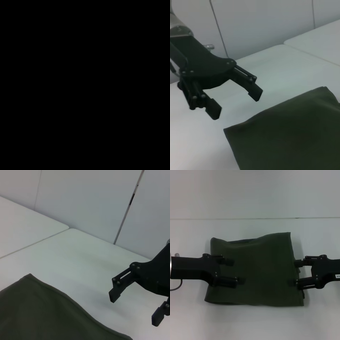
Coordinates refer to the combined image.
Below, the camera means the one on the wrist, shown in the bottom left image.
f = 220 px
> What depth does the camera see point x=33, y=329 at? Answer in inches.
The camera is 13.9 inches from point x=33, y=329.
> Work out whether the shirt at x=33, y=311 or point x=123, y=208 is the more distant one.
Point x=123, y=208 is further away.
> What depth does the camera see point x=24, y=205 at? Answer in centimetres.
93.7 centimetres from the camera.
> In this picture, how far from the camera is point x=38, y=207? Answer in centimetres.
Looks like 91.9 centimetres.
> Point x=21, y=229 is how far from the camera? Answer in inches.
Approximately 27.7 inches.
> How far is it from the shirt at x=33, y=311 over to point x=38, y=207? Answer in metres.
It's about 0.623 metres.
